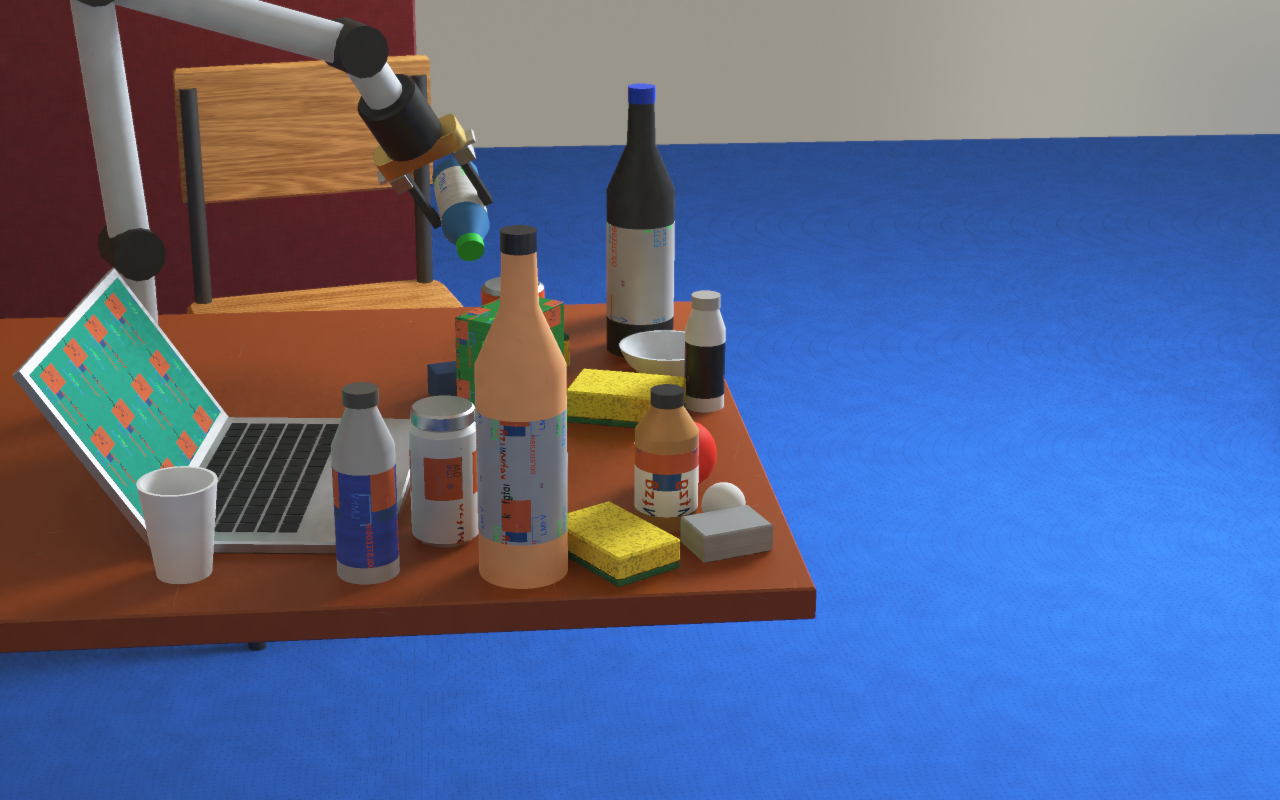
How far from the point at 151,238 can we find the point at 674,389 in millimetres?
596

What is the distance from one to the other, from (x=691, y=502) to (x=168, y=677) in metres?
1.504

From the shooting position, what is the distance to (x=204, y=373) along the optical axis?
7.013 feet

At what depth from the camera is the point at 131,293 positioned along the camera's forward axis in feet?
6.335

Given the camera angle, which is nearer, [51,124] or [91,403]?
[91,403]

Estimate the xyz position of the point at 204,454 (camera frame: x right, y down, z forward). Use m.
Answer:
(-0.420, 0.053, 1.880)

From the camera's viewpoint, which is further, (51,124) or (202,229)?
(51,124)

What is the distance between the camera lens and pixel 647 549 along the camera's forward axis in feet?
5.413

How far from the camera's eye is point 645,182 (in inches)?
83.88

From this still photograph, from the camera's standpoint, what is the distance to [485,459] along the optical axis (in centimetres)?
161.1

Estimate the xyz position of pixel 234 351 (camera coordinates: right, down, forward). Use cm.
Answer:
(-45.9, -5.5, 220.8)

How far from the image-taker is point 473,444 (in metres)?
1.692

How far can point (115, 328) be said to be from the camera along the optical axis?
6.079 feet

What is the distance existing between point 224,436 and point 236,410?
10.6cm

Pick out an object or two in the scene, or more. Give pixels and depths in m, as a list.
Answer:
- bowl [656, 352]: 2.175 m
- laptop [176, 421]: 1.863 m

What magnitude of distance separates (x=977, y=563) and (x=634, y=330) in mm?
1406

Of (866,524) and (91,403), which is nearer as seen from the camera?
(91,403)

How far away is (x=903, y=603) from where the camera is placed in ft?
10.677
